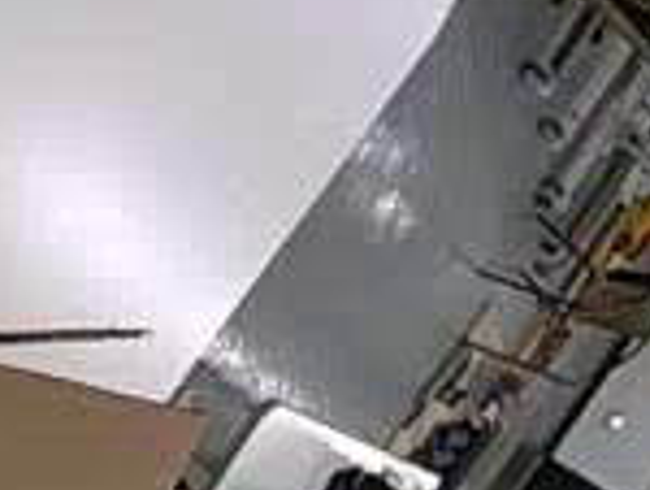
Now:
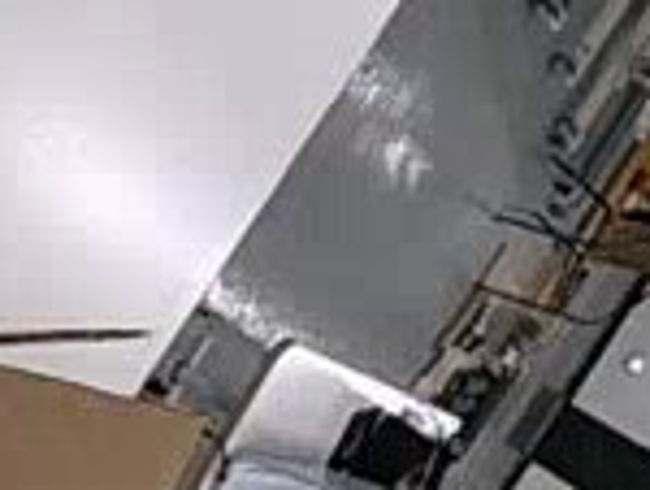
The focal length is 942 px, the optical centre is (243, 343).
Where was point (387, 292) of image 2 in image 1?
[372, 344]
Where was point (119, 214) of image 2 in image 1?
[112, 295]
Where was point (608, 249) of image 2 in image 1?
[591, 310]
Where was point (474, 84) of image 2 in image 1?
[464, 144]
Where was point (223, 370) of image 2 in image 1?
[206, 418]
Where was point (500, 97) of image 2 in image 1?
[489, 157]
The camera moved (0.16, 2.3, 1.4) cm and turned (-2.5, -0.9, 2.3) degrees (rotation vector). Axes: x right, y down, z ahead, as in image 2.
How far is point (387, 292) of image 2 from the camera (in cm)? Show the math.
In image 1: (372, 344)
Lens distortion: small
Corrected for the turn = (372, 344) rotated by (2.5, 0.9, -2.3) degrees = (386, 297)
Disparity in y = 297 − 292 = 5 px, too small to triangulate
Estimated depth ≈ 361.0 cm
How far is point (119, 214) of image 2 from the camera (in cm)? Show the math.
In image 1: (112, 295)
Lens distortion: small
Corrected for the turn = (112, 295) rotated by (2.5, 0.9, -2.3) degrees = (124, 259)
Disparity in y = 259 − 214 = 45 px
Pixels from centre = 259 − 343 = -84 px
Depth = (focal length × move down − pixels from centre × move ahead) ÷ disparity = (942 × 2.3 − (-84) × 1.4) ÷ 45 = (2166.6 − (-117.6)) ÷ 45 = 2284.2 ÷ 45 = 50.8 cm
